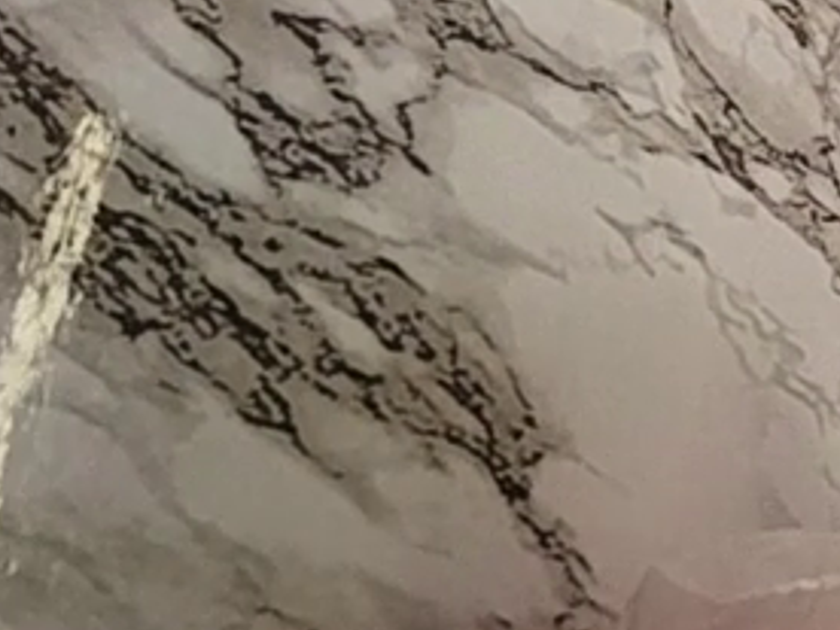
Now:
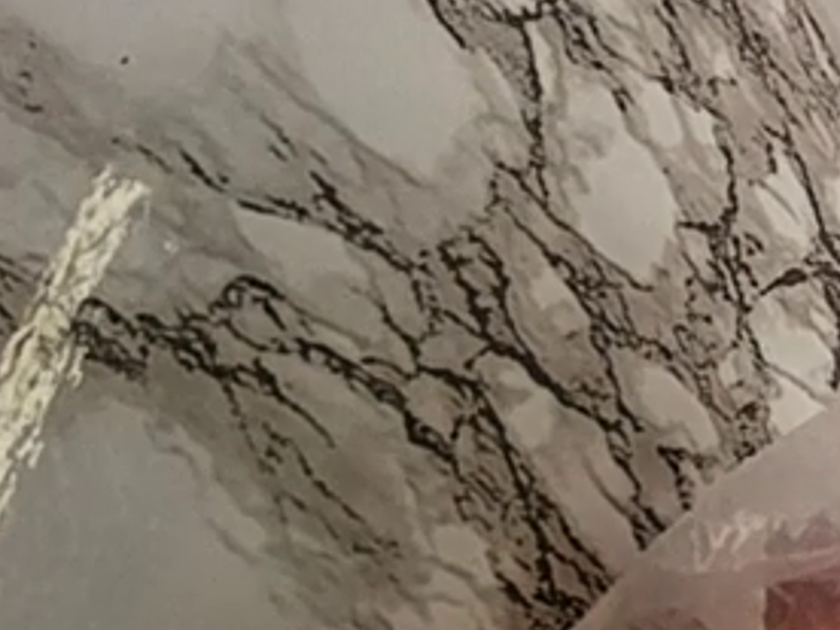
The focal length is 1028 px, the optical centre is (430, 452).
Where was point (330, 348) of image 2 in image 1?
out of view
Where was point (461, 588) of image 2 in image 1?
out of view
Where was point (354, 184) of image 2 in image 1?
out of view
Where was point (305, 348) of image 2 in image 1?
out of view
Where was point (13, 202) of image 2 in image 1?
out of view
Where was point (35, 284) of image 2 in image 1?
out of view
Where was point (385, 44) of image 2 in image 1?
out of view
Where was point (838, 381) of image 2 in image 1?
out of view
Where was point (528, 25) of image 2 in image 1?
out of view
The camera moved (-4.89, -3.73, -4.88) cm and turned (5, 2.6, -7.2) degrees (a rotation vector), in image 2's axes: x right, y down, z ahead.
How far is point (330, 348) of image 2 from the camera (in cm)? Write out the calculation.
In image 1: out of view, so can't triangulate
Depth by eye ≈ 11.5 cm
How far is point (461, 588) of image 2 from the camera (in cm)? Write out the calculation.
In image 1: out of view, so can't triangulate
Depth by eye ≈ 12.6 cm
